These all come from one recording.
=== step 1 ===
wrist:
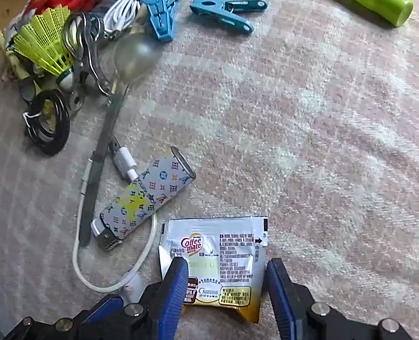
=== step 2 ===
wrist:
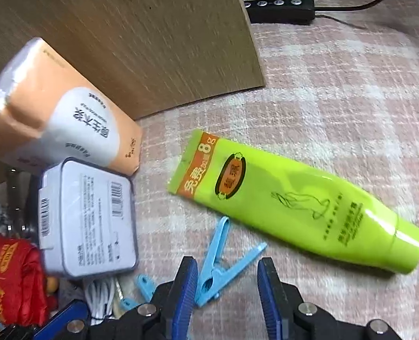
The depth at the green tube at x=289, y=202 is 4.7 inches.
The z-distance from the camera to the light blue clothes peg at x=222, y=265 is 5.3 inches.
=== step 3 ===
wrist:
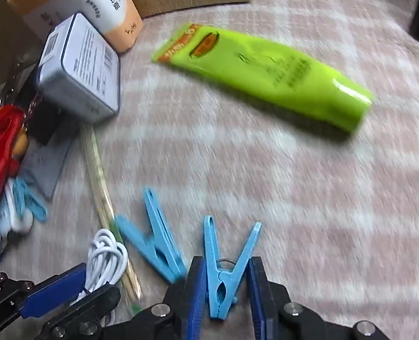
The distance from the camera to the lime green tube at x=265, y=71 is 5.5 inches.
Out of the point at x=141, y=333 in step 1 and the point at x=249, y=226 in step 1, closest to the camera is the point at x=141, y=333 in step 1.
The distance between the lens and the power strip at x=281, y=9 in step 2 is 6.1 inches.
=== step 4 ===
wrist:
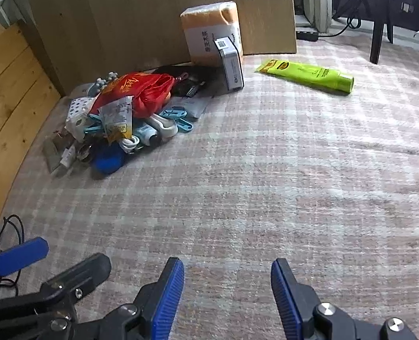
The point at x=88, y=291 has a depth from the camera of 4.2 inches.
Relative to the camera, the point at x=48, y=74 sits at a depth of 19.2 inches.
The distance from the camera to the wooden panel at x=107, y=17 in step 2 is 3.9 inches.
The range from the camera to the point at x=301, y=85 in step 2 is 5.6 inches.
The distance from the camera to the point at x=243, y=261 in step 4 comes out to 8.1 inches.
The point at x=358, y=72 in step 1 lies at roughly 4.7 inches from the camera.
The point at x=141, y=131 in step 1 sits 6.1 inches from the camera.
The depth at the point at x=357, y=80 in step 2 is 5.1 inches.
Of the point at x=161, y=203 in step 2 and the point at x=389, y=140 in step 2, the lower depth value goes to the point at x=389, y=140 in step 2.
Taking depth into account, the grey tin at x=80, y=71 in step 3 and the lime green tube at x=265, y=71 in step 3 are 4.5 inches apart.
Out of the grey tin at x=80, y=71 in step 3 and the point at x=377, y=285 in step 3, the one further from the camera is the grey tin at x=80, y=71 in step 3.
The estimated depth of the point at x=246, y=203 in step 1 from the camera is 5.0 inches.
